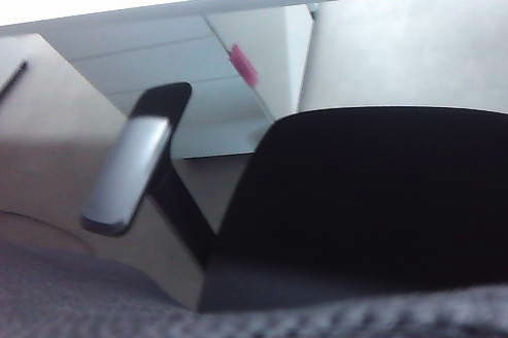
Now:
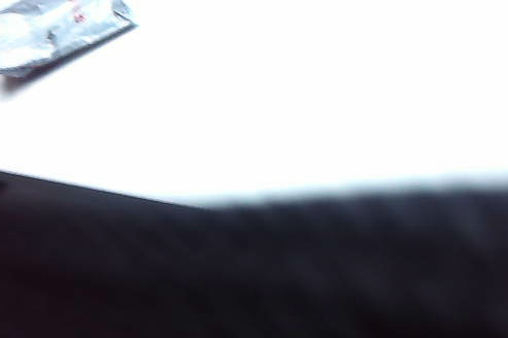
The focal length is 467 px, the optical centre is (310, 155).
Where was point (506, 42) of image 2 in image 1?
out of view
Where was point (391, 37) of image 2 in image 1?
out of view
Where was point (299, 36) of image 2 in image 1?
out of view
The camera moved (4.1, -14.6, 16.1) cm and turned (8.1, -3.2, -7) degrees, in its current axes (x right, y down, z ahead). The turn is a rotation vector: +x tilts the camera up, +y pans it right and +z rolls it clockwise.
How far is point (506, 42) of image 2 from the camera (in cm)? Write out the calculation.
Match in image 1: out of view, so can't triangulate
Estimated depth ≈ 41.4 cm
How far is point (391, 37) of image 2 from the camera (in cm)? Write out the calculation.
Match in image 1: out of view, so can't triangulate
Estimated depth ≈ 47.6 cm
